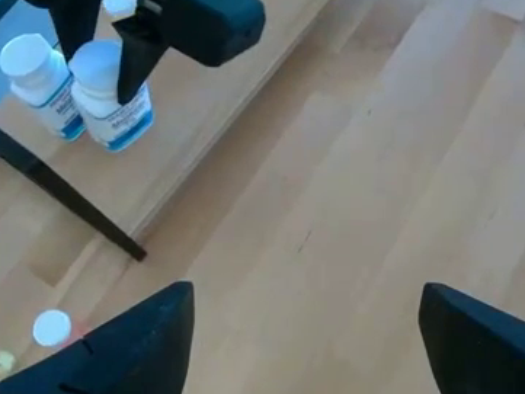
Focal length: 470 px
Give the horizontal offset in the image from the fingertips to the gripped bottle at 114,95.
(A) 116 mm to the right (B) 116 mm to the left

B

What's the z-distance of the gripped bottle at 114,95 from the camera?
(A) 571 mm (B) 335 mm

B

According to the camera on the gripper, do we move up or down to point at the gripped bottle at 114,95?
(A) up (B) down

A

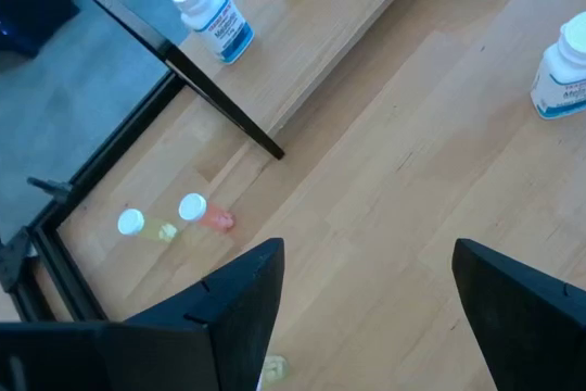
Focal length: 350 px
Give the horizontal offset in the image from the fingertips to the white bottle.
(A) 172 mm to the right (B) 172 mm to the left

A

What's the z-distance of the white bottle from the camera?
(A) 254 mm (B) 167 mm (C) 387 mm

A

According to the camera on the gripper, do we move up or down to point at the white bottle?
(A) down (B) up

B

